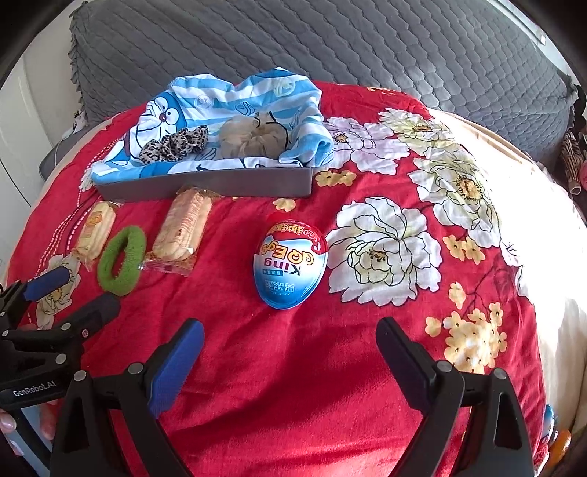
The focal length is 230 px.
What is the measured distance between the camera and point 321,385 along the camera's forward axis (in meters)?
0.127

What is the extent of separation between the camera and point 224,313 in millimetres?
161

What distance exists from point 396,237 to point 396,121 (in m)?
0.248

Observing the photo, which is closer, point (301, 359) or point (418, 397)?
point (418, 397)

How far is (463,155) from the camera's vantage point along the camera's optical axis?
0.777 ft

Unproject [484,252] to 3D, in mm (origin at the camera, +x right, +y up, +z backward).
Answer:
(193, 3, -164)

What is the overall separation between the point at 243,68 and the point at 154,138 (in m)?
0.352

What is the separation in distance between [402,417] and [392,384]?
29 mm

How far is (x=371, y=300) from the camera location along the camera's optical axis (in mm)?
155

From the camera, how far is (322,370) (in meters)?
0.134

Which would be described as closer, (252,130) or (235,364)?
(235,364)

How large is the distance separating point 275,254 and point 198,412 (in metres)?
0.124

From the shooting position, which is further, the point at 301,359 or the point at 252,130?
the point at 252,130

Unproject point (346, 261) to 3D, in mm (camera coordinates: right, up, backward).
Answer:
(43, -4, -176)

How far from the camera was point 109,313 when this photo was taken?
0.108 metres

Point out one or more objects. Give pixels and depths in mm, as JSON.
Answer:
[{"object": "blue-and-red King egg", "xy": [290, 264], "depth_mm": 146}]

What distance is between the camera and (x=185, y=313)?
16.1 cm

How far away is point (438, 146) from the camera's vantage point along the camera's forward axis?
25.6 cm
